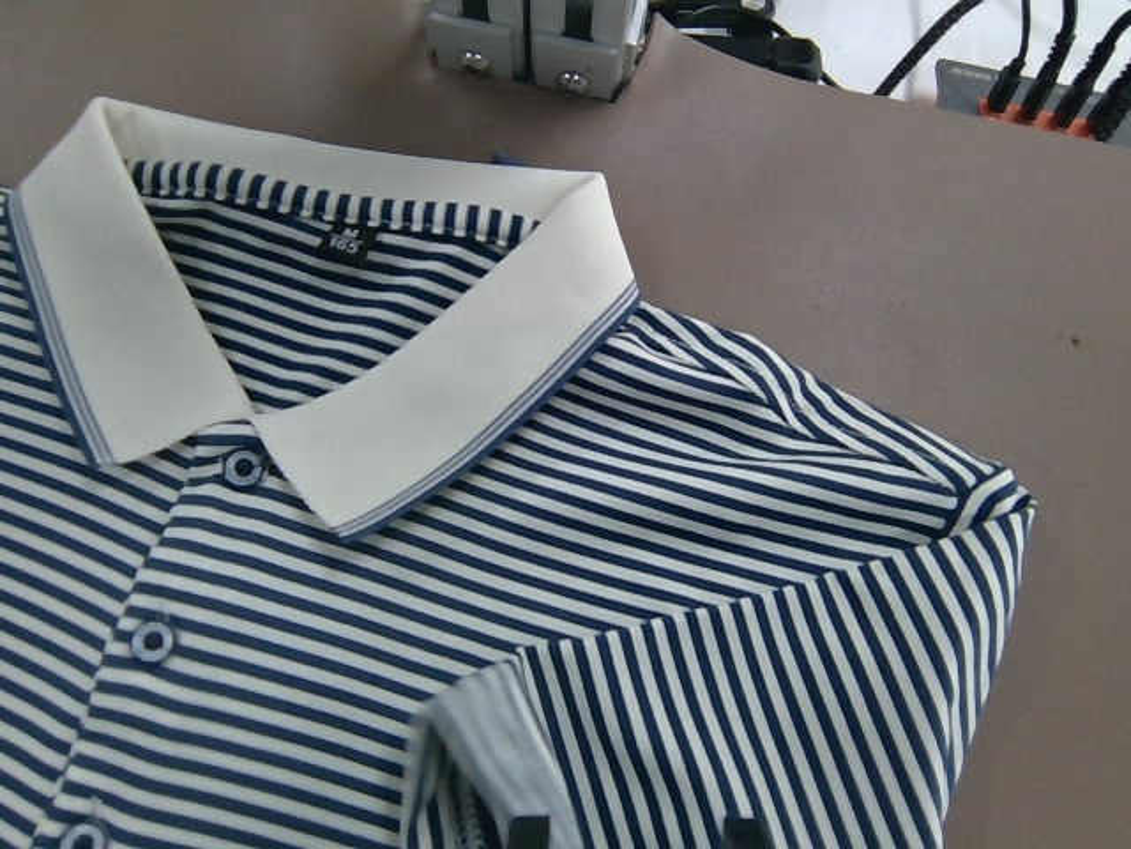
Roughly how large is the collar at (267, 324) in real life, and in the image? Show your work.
True size ≈ 16.2 cm
Endpoints: (28, 288), (572, 371)
Size in pixels = √((572 − 28)² + (371 − 288)²) = 550 px
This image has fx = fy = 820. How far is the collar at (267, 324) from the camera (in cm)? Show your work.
Distance = focal length × true size ÷ size in pixels = 820 × 16.2 ÷ 550 = 24.2 cm
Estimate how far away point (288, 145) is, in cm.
25.6
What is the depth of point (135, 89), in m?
0.28
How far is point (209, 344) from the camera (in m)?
0.24
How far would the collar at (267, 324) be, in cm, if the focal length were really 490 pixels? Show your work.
Distance = focal length × true size ÷ size in pixels = 490 × 16.2 ÷ 550 = 14.4 cm
